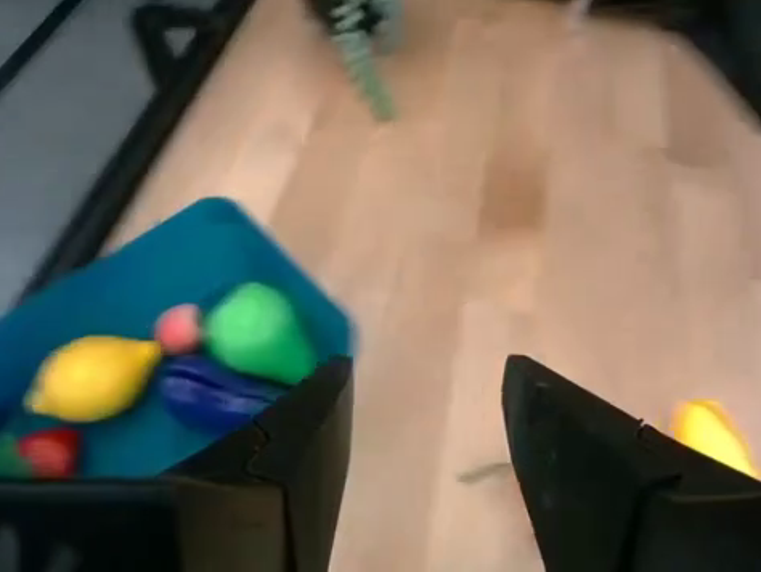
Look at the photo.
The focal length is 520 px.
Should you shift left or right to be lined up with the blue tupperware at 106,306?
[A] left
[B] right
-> A
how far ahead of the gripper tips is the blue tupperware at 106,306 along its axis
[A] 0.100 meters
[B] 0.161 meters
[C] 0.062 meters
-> B
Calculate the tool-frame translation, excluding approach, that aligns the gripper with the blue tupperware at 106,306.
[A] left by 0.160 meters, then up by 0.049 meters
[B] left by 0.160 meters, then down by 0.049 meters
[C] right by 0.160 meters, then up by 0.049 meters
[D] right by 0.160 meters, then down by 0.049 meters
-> B
